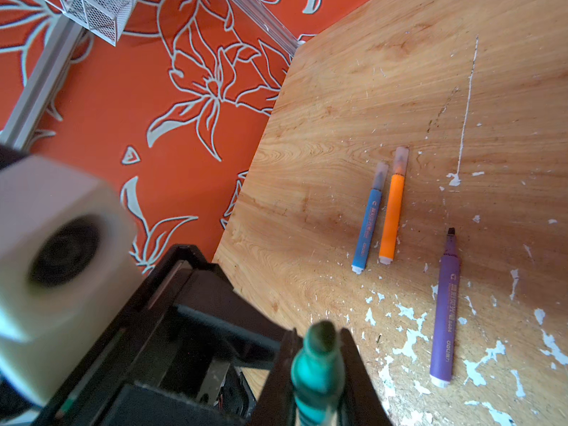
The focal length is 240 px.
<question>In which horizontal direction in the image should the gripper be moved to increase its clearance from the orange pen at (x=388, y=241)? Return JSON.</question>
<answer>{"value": "left"}</answer>
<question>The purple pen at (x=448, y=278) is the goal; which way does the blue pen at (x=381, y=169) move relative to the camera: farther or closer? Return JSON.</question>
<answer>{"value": "closer"}</answer>
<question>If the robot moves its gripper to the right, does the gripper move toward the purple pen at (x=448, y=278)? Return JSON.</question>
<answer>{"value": true}</answer>
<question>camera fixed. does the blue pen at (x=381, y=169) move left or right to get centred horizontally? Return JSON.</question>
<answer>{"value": "left"}</answer>
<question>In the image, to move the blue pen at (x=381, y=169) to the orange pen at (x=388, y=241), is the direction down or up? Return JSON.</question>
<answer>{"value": "down"}</answer>
